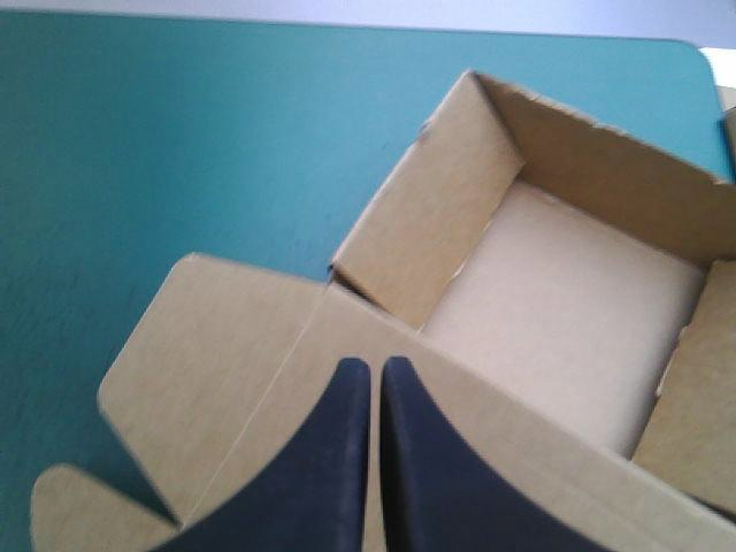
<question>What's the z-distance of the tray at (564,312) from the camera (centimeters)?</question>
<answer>45.1 cm</answer>
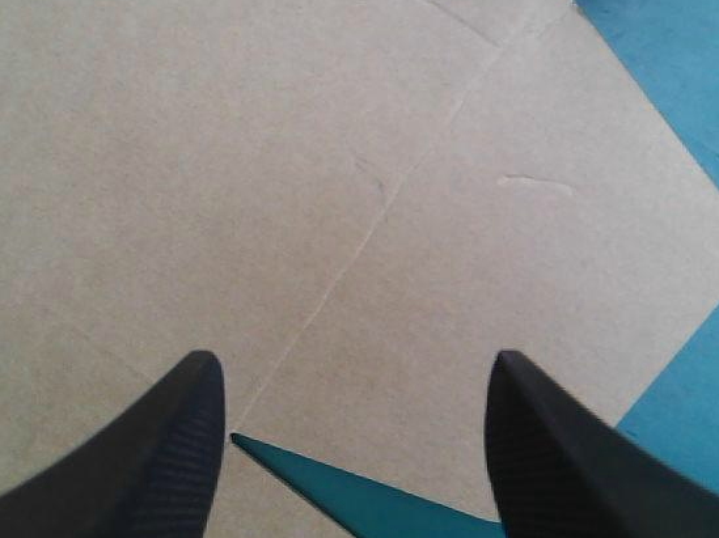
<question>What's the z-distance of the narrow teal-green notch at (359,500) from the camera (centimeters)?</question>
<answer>22.5 cm</answer>
